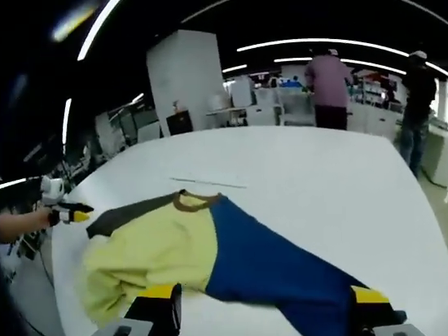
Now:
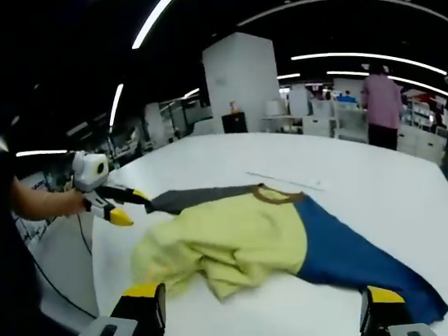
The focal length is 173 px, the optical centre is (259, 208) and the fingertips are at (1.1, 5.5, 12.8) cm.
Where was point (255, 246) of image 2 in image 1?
[165, 264]
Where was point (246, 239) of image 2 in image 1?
[157, 258]
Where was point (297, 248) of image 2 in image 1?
[206, 261]
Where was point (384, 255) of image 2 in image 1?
[310, 257]
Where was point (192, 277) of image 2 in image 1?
[120, 301]
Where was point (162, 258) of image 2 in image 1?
[91, 287]
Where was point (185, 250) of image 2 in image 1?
[104, 279]
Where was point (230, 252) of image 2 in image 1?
[143, 274]
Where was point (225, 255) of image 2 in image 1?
[139, 278]
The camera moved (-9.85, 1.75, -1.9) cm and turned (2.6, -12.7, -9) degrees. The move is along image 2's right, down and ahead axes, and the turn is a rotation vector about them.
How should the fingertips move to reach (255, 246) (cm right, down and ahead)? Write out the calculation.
Same point in image 1: (165, 264)
Lens distortion: too large to triangulate
Depth: about 28.5 cm
Right of the camera = (x - centre x) * depth / focal length = (255 - 259) * 28.5 / 173 = -0.7 cm
Down from the camera = (y - centre y) * depth / focal length = (246 - 208) * 28.5 / 173 = 6.3 cm
From the fingertips = (right, down, depth) - fingertips = (-0.7, 6.3, 28.5) - (1.1, 5.5, 12.8) = (-1.8, 0.8, 15.7) cm
Between the fingers? no
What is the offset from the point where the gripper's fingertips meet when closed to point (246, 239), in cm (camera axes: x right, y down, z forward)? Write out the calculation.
Same point in image 1: (157, 258)
Lens distortion: too large to triangulate
Depth: about 30.8 cm
Right of the camera = (x - centre x) * depth / focal length = (246 - 259) * 30.8 / 173 = -2.3 cm
Down from the camera = (y - centre y) * depth / focal length = (239 - 208) * 30.8 / 173 = 5.5 cm
From the fingertips = (right, down, depth) - fingertips = (-2.3, 5.5, 30.8) - (1.1, 5.5, 12.8) = (-3.4, 0.0, 18.0) cm
Between the fingers? no
